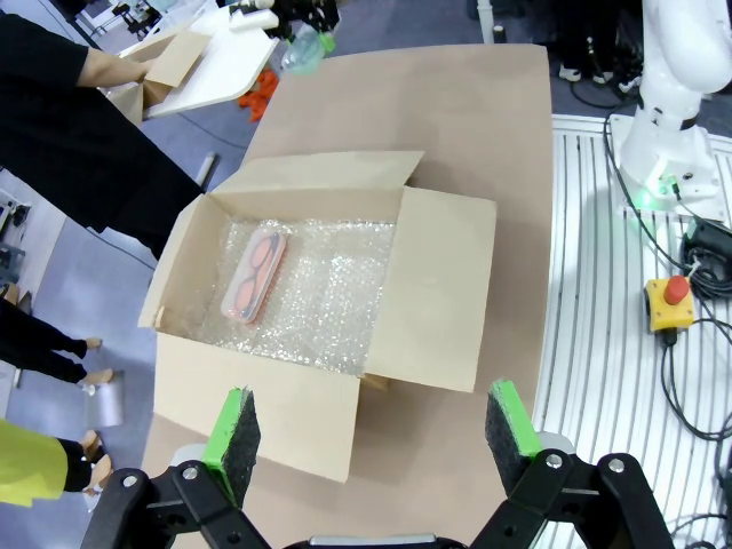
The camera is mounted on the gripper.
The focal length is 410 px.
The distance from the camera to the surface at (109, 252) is 93.5 inches.
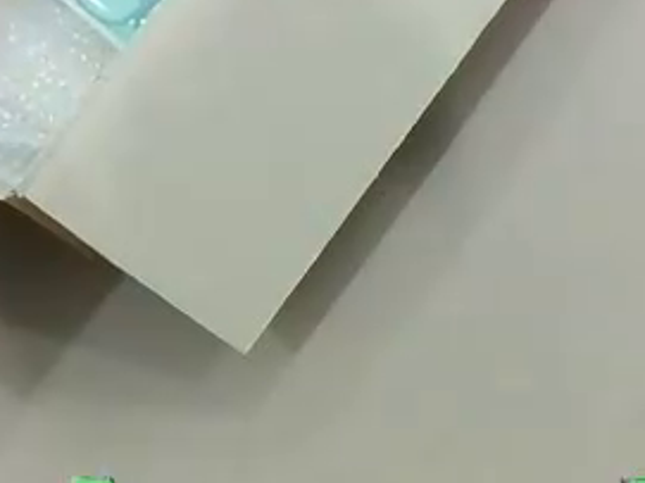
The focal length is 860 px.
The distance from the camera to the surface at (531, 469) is 15.2 inches.
